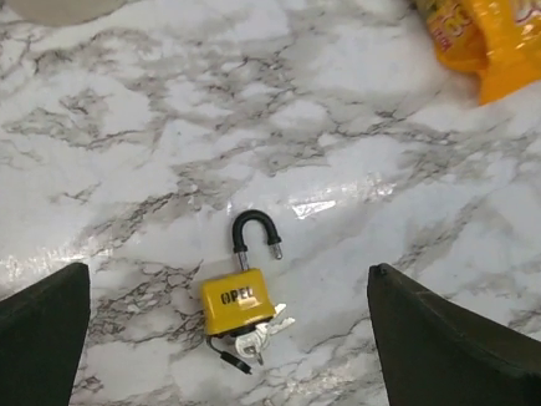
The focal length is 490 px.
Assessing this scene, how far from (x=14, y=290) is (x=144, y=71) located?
17.8cm

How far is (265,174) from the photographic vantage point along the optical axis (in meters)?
0.36

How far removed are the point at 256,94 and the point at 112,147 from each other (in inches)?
4.43

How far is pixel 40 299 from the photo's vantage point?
0.11m

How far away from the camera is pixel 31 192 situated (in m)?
0.33

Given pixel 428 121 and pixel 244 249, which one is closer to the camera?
pixel 244 249

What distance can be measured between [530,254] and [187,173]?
0.942 feet

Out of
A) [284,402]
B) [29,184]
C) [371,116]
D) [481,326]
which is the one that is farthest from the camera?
[371,116]

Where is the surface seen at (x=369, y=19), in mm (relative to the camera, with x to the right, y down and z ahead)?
(78, -144, 388)

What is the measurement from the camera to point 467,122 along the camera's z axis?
0.40m

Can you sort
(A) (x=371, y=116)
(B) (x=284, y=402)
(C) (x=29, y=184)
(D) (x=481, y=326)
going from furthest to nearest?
(A) (x=371, y=116) → (B) (x=284, y=402) → (C) (x=29, y=184) → (D) (x=481, y=326)

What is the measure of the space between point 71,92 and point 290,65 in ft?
0.53

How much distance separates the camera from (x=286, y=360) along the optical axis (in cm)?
35.9

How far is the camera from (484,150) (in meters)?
0.40

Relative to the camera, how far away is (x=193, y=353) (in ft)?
1.13

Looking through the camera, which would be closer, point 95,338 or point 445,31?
point 95,338

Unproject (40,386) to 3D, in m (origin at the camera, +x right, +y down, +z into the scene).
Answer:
(-0.054, 0.043, 0.109)

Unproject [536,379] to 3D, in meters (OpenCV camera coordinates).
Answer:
(0.035, 0.023, 0.065)

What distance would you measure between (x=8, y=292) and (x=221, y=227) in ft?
0.50

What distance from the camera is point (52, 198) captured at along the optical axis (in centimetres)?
33.1

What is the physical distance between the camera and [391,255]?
38.1 cm

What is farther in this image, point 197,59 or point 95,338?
point 197,59

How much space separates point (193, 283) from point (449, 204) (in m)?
0.21
